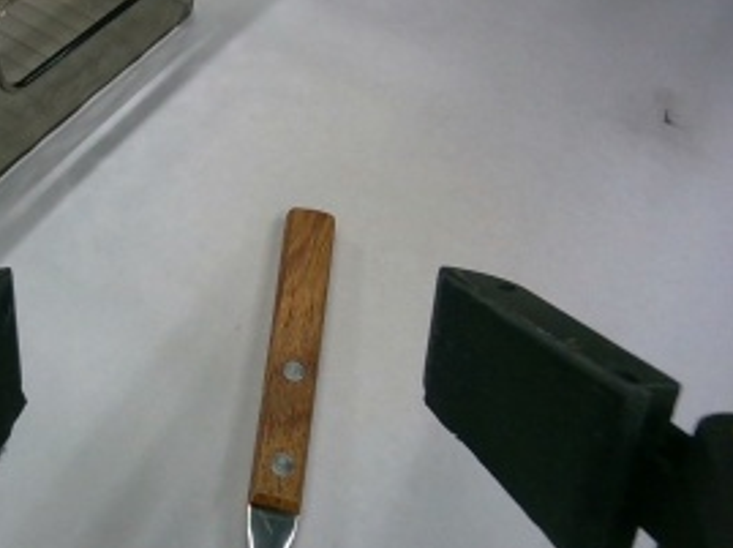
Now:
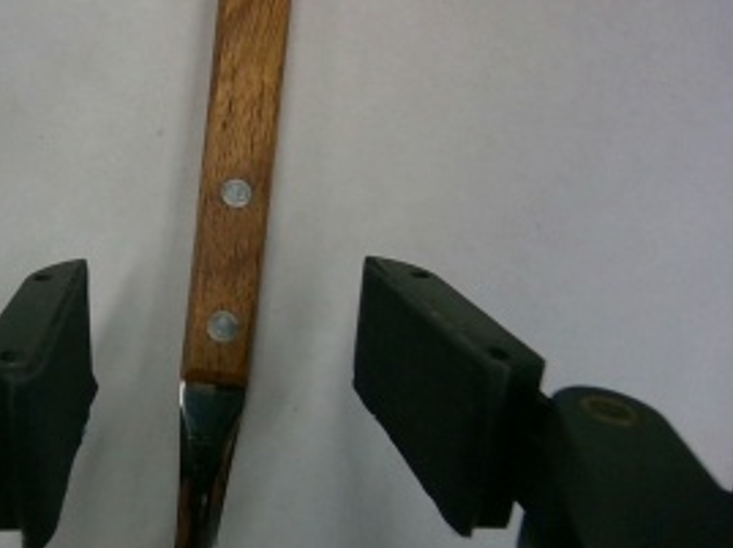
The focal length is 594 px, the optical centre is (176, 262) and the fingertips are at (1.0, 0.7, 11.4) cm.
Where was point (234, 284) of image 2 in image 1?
[291, 435]
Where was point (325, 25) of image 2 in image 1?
[355, 268]
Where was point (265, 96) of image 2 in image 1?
[315, 308]
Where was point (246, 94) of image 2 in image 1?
[301, 305]
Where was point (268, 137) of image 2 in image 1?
[316, 336]
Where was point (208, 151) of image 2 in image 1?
[273, 341]
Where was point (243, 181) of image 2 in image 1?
[299, 363]
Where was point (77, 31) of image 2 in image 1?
[184, 255]
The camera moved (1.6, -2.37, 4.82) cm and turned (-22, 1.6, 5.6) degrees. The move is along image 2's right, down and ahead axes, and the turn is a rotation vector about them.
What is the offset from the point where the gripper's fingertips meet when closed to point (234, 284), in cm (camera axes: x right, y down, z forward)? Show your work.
Same point in image 1: (291, 435)
Lens distortion: small
Corrected for the turn = (291, 435) rotated by (22, -1.6, -5.6) degrees = (275, 191)
Disparity in y = 191 − 284 = -93 px
Pixels from centre = 191 − 262 = -71 px
Depth = (focal length × move down − pixels from centre × move ahead) / disparity = (594 × (-2.37) − (-71) × 4.82) / (-93) = (-1407.78 − (-342.22)) / (-93) = -1065.56 / (-93) = 11.5 cm
Right of the camera = (x − centre x) × depth / focal length = (234 − 176) × 11.5 / 594 = 1.1 cm
Down from the camera = (y − centre y) × depth / focal length = (284 − 262) × 11.5 / 594 = 0.4 cm
From the fingertips = (right, down, depth) − fingertips = (1.1, 0.4, 11.5) − (1.0, 0.7, 11.4) = (0.1, -0.3, 0.1) cm
Between the fingers? yes
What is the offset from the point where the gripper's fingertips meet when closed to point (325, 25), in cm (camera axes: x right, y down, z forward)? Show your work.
Same point in image 1: (355, 268)
Lens distortion: small
Corrected for the turn = (355, 268) rotated by (22, -1.6, -5.6) degrees = (338, 12)
Disparity in x = 338 − 325 = 13 px
Pixels from centre = 338 − 176 = 162 px
Depth = (focal length × move right − pixels from centre × move ahead) / disparity = (594 × 1.6 − 162 × 4.82) / 13 = (950.4 − 780.84) / 13 = 169.56 / 13 = 13.0 cm
Right of the camera = (x − centre x) × depth / focal length = (325 − 176) × 13.0 / 594 = 3.3 cm
Down from the camera = (y − centre y) × depth / focal length = (25 − 262) × 13.0 / 594 = -5.2 cm
From the fingertips = (right, down, depth) − fingertips = (3.3, -5.2, 13.0) − (1.0, 0.7, 11.4) = (2.3, -5.9, 1.6) cm
Between the fingers? no
